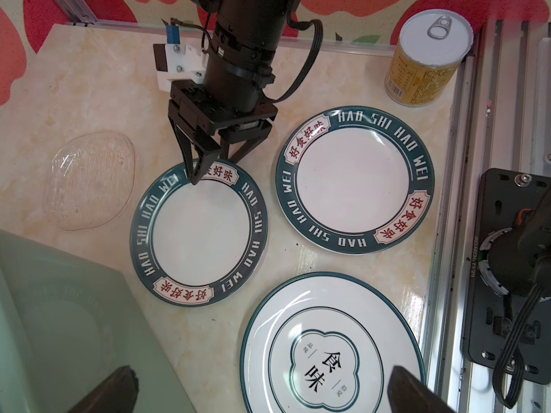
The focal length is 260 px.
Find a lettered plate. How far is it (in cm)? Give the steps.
Pixel: (327, 338)
Edges: (240, 368), (423, 371)
Span in pixels = sqrt((423 - 240)^2 + (371 - 368)^2) = 183 px
Actual span: about 18.0 cm
Distance from the camera = focal length * actual span / span in pixels = 260 * 18.0 / 183 = 25.6 cm
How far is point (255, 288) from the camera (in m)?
0.316
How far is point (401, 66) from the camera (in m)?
0.308
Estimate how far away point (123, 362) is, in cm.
23.4
